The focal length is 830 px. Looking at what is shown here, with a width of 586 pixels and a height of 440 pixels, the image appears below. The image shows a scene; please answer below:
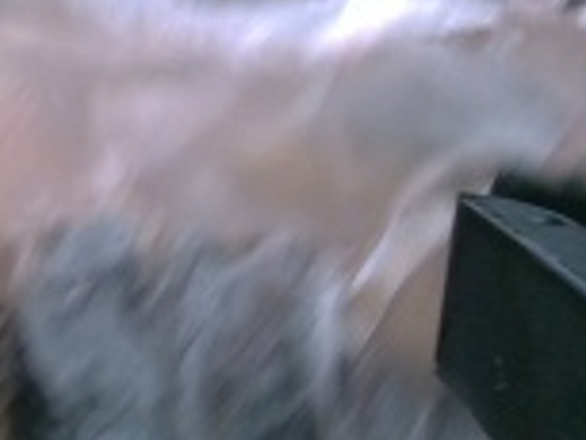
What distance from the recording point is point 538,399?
0.089 m

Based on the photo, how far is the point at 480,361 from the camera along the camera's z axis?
0.100 m

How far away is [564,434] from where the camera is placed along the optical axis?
8.5 centimetres

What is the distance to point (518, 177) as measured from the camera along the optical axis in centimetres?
16.3

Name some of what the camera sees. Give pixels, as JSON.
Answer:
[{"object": "blurred bag", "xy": [331, 86]}]

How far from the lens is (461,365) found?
105 millimetres

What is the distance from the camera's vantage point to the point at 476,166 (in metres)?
0.175

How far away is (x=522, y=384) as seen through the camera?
9.2 centimetres

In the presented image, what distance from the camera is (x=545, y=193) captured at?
0.159 meters
